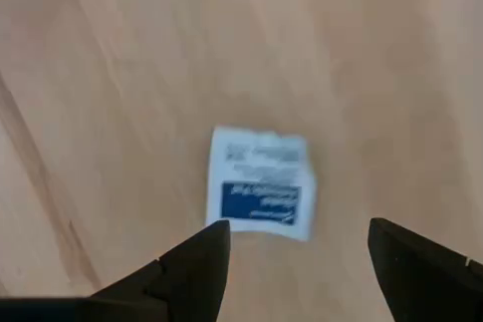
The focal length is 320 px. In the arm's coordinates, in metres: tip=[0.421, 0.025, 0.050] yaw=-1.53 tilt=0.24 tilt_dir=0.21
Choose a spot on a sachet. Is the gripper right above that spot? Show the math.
Sachet: at (259, 184)
Where the gripper would land: (293, 204)
Gap right in the picture ≈ -0.016 m
Gap up in the picture ≈ 0.010 m
Picture right, in the arm's axes = (cos(yaw), sin(yaw)) = (cos(-1.53), sin(-1.53)) = (0.041, -0.999)
Picture up, in the arm's axes = (-sin(yaw), cos(yaw)) = (0.999, 0.041)
Move = gap right * picture right + gap up * picture up = -0.016 * (0.041, -0.999) + 0.010 * (0.999, 0.041) = (0.009, 0.016) m
Target = tip + move = (0.421, 0.025) + (0.009, 0.016) = (0.430, 0.041) m
Distance to move = sqrt(0.009^2 + 0.016^2) = 0.018 m
Lined up (within 0.02 m)? 0.018 < 0.02, so yes
